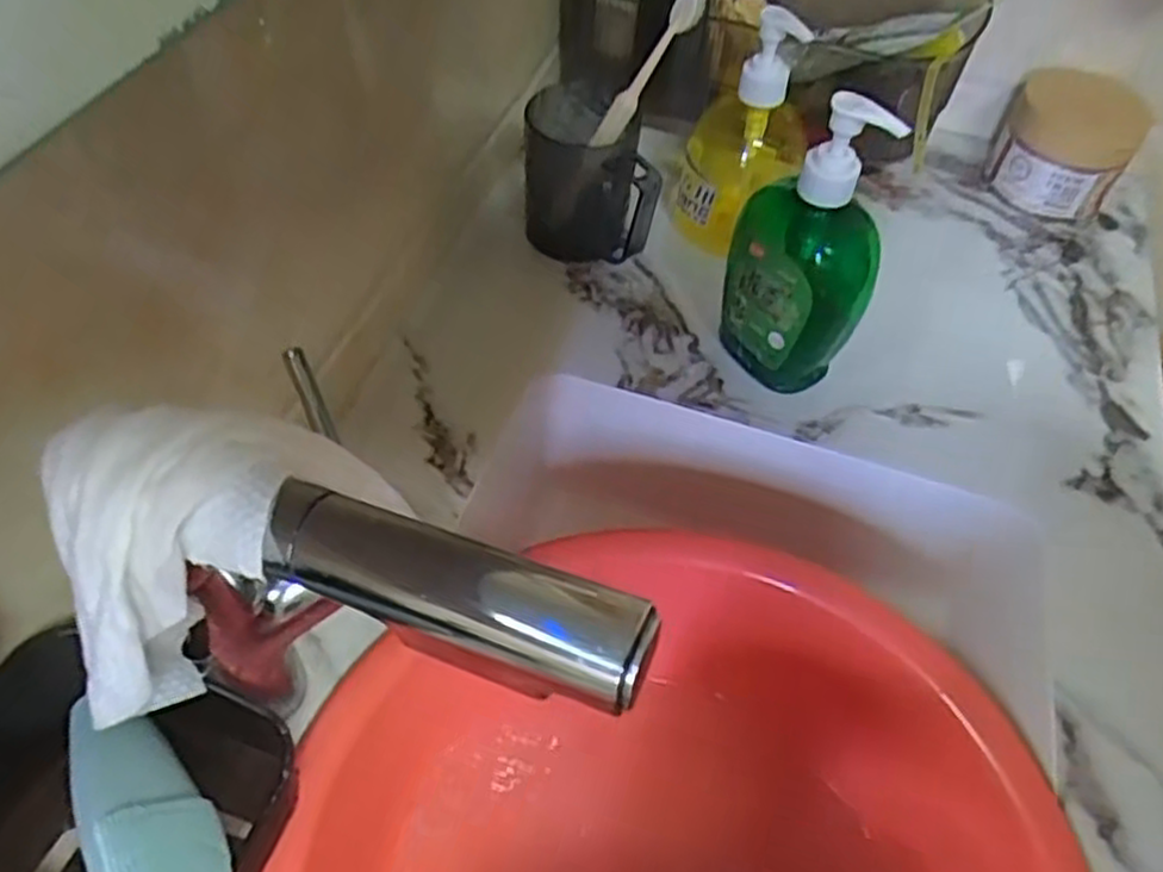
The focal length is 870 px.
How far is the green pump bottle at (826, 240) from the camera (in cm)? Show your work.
Opposite edges: (848, 90), (773, 391)
Physical size ≈ 18.2 cm
Size in the image = √((848 − 773)² + (391 − 90)²) = 310 px
Distance = focal length × physical size ÷ size in the image = 870 × 18.2 ÷ 310 = 51.1 cm
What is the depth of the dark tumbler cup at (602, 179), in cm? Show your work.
Opposite edges: (583, 80), (583, 262)
Physical size ≈ 12.9 cm
Size in the image = 262 − 80 = 182 px
Distance = focal length × physical size ÷ size in the image = 870 × 12.9 ÷ 182 = 61.7 cm
